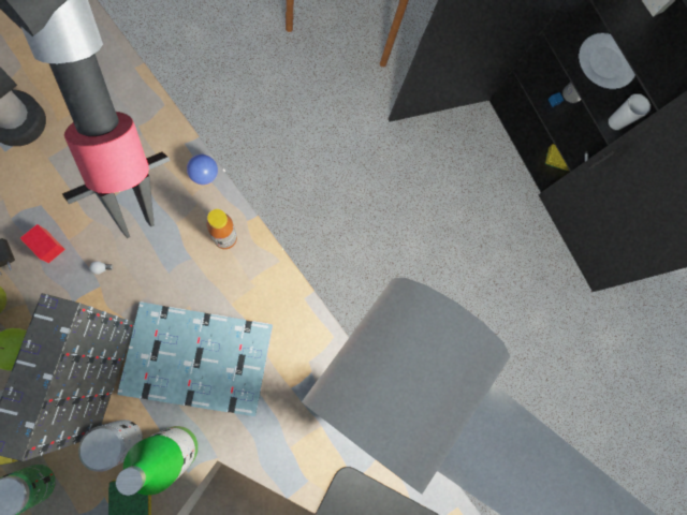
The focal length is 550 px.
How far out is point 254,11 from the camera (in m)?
2.097

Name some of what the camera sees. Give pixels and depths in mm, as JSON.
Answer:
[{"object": "block", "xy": [42, 244], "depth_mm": 960}, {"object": "box", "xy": [61, 377], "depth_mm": 717}, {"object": "bottle", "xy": [157, 461], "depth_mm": 733}]

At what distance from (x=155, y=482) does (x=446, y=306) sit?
656mm

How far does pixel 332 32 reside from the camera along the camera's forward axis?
211.5 cm

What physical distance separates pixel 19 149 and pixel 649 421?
205.9cm

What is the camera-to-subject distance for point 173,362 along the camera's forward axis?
0.963 metres

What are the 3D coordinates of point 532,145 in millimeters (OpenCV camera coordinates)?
(721, -427, 2104)

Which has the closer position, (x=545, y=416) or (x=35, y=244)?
(x=35, y=244)

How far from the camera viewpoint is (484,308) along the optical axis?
1955mm

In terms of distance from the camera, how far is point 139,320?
0.971 meters

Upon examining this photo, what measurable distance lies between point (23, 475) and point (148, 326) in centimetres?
28.6

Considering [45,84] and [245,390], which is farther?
[45,84]

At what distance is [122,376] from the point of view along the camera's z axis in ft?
3.114

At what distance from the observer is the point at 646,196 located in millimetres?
1569

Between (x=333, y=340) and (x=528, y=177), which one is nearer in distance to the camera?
(x=333, y=340)

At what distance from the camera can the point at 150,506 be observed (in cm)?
92.3

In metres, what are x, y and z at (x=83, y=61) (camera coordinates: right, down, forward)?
(-0.230, -0.173, 0.488)

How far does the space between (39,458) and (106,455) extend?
189mm
